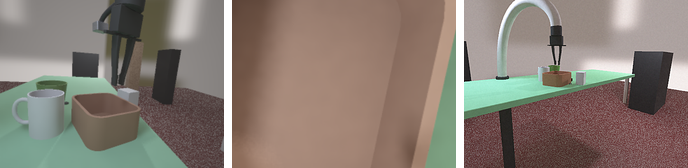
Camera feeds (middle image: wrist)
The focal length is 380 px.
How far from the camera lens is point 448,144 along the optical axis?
0.919 feet

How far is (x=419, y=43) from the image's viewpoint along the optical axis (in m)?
0.220

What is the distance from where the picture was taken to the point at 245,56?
0.821ft

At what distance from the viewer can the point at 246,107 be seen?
9.99 inches

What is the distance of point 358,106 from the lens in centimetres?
26.5

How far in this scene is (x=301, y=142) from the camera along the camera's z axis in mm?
262

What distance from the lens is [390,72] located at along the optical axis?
0.266m

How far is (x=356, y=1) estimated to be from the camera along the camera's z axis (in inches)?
10.13
